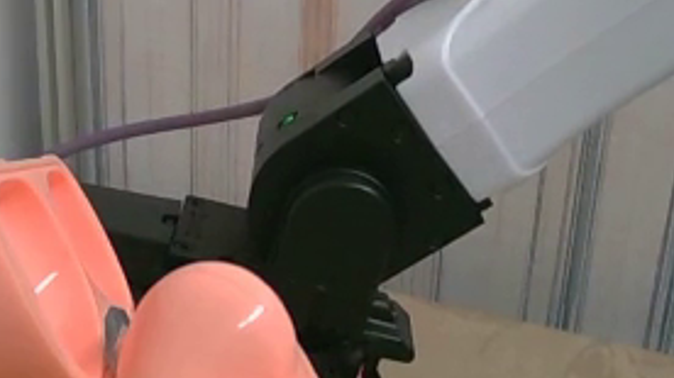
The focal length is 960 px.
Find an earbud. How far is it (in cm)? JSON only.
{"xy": [206, 354], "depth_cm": 7.4}
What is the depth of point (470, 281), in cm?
80.2
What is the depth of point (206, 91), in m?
0.867
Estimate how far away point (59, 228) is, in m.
0.094
